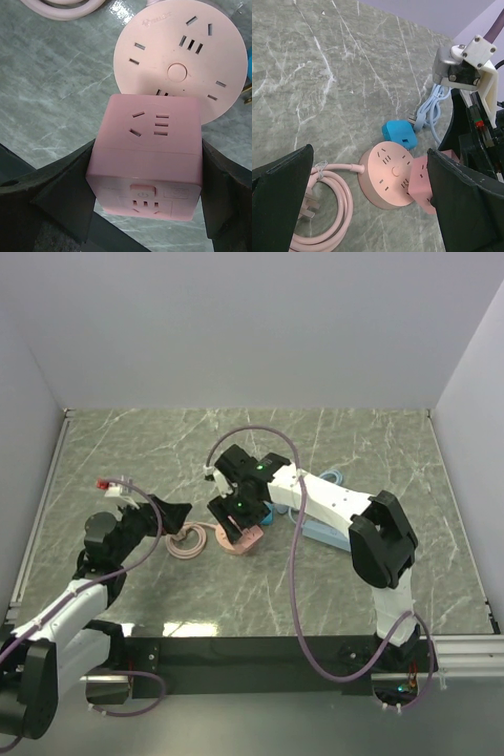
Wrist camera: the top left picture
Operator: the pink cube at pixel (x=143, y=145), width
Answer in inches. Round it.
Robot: Around 2 in.
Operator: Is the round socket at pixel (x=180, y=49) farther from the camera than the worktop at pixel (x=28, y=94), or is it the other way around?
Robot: The worktop.
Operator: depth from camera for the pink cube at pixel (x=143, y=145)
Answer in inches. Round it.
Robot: Around 5 in.
